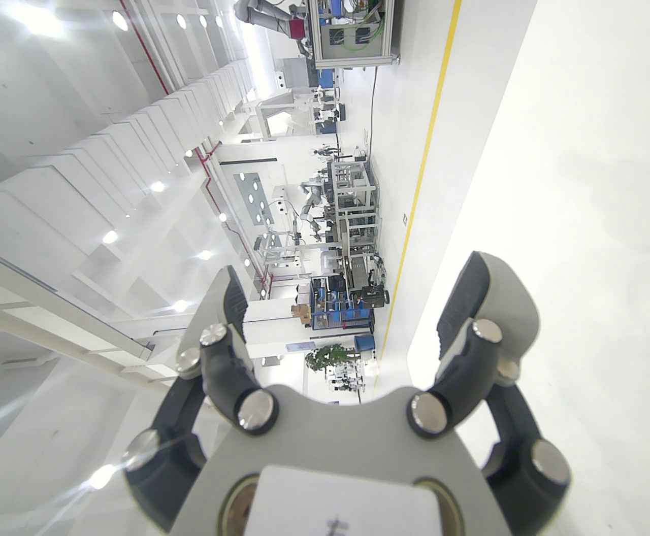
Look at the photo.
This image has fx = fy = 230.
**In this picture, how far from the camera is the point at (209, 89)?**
4.0 m

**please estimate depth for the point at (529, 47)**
0.2 m

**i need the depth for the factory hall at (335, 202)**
4.1 m

